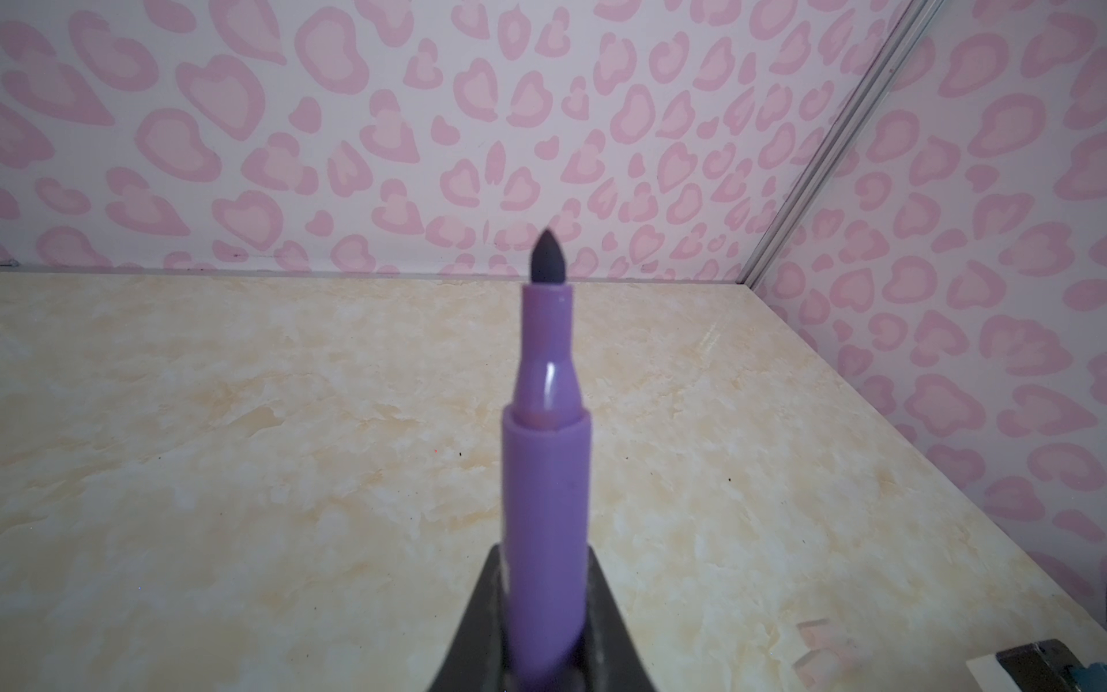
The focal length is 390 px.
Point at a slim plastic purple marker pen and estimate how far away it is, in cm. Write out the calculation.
Position in the image: (548, 421)
Edge pixels: (502, 459), (589, 460)
Span in pixels = sqrt((589 - 502)^2 + (460 - 459)^2) = 87 px
True span: about 1.3 cm
Depth = focal length * true span / span in pixels = 390 * 1.3 / 87 = 5.8 cm
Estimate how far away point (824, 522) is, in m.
0.44
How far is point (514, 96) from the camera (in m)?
0.50
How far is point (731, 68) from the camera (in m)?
0.57
